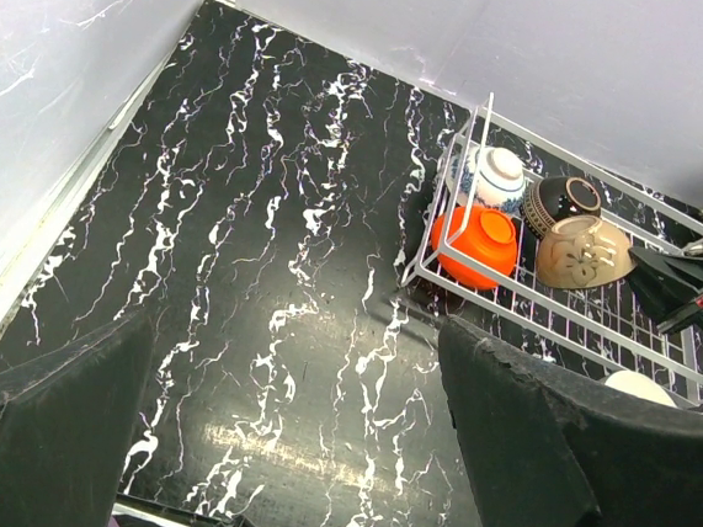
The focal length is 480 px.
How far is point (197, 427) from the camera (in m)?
0.459
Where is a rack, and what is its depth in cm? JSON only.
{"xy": [611, 331], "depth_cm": 54.1}
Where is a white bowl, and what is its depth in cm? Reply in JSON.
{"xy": [501, 177], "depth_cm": 61.9}
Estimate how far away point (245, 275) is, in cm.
55.1
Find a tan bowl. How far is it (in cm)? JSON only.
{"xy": [584, 251], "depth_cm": 55.5}
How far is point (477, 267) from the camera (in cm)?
52.6
